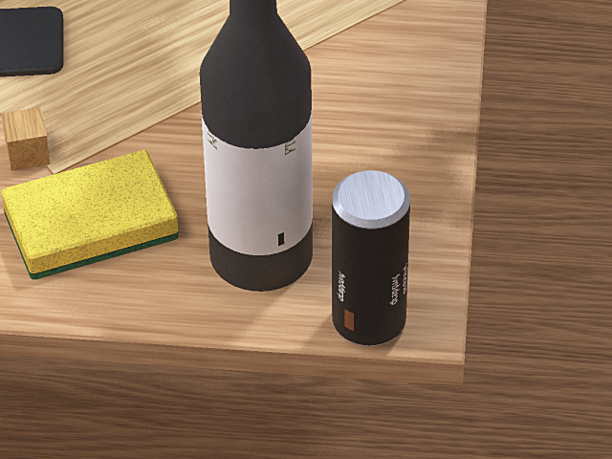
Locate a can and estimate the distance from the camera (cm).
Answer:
[370, 257], 168.9 cm

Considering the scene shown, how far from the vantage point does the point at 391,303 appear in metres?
1.733

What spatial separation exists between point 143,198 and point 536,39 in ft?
5.073

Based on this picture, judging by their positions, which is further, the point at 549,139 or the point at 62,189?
the point at 549,139

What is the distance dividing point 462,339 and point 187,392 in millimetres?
1170

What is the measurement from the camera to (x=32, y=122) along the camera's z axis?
1.869 meters

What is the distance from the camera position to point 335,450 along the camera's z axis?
2849mm

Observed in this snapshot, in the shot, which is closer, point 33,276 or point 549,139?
point 33,276

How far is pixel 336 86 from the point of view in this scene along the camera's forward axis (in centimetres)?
193.9

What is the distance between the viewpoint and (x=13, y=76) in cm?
194.6

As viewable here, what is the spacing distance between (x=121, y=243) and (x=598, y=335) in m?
1.248

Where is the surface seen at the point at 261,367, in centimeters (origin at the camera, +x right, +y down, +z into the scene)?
(-3.2, 9.9, 178.0)

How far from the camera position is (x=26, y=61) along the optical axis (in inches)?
76.60

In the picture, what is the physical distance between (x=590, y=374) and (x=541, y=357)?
62 mm

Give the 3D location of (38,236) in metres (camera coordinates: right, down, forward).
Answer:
(-0.194, 0.005, 1.803)

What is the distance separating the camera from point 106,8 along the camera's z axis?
6.553 feet

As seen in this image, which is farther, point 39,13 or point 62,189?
point 39,13

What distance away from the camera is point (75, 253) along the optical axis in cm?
180.4
